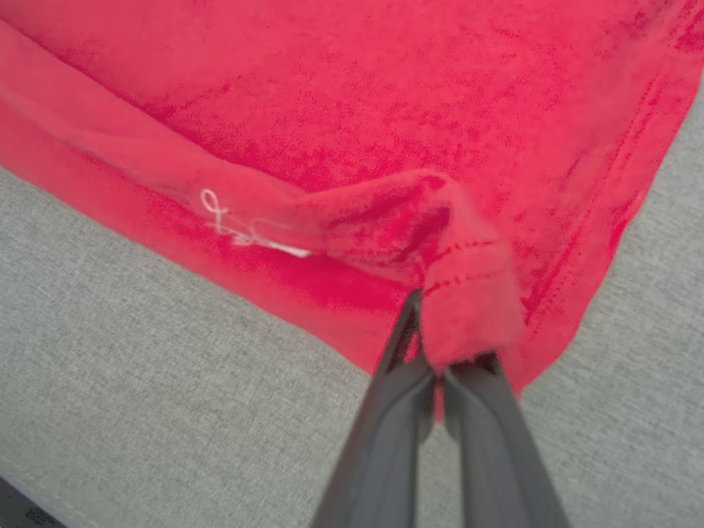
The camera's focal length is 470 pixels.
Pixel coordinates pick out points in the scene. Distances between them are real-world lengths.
How far is the point at x=653, y=88 located from the point at x=667, y=376? No need to be exact. Use a full sentence.
The straight-line distance between the point at x=653, y=88 and the point at x=667, y=376 is 114 millimetres.
Which is the far one, the point at x=667, y=376 or the point at x=43, y=181? Use a full sentence.
Comparing the point at x=667, y=376 with the point at x=43, y=181, the object at greater depth is the point at x=43, y=181.
In three-dimensional space, how far apart are the point at x=296, y=473 and the point at x=587, y=82? No need to be exact. Use a full sentence.
The 3D distance between the point at x=296, y=473 and the point at x=587, y=82 comes to 183 millimetres.
